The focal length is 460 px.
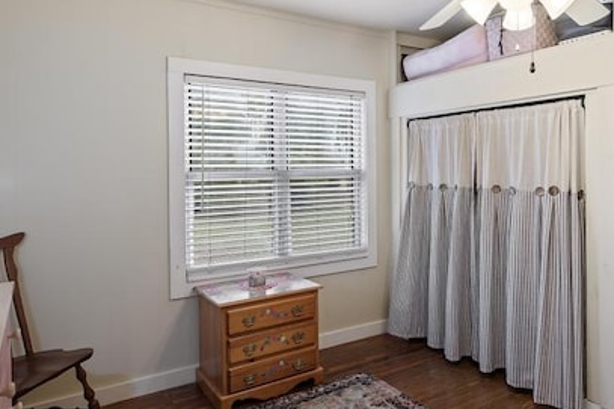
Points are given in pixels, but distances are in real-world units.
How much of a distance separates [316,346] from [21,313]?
5.21 ft

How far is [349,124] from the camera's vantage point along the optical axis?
3545mm

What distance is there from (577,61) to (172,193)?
245cm

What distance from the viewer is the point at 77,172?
2720mm

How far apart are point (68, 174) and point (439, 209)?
7.65 feet

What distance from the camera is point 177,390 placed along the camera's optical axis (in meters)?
3.04

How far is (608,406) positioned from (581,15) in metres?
1.90

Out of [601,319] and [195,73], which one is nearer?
[601,319]

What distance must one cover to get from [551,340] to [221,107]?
2.43 metres

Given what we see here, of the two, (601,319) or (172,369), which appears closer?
(601,319)

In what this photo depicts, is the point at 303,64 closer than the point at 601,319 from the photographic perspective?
No

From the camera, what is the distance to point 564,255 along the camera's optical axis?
236 centimetres

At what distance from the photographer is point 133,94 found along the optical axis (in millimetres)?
2818

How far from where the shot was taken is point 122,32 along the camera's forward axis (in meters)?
2.75

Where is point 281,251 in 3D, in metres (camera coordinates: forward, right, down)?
(3.37, -0.17, 0.32)

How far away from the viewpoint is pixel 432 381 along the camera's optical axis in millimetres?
2934

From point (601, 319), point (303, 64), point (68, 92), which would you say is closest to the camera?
point (601, 319)

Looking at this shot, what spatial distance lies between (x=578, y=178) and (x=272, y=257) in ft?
6.69

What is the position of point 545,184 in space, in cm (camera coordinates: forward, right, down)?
(247, 135, -11)

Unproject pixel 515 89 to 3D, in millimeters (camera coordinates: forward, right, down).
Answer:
(2560, 1240, -684)

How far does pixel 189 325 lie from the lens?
10.2 feet

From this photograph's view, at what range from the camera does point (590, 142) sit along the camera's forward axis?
2.21 m

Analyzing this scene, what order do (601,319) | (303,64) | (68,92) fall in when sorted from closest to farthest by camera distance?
(601,319) → (68,92) → (303,64)
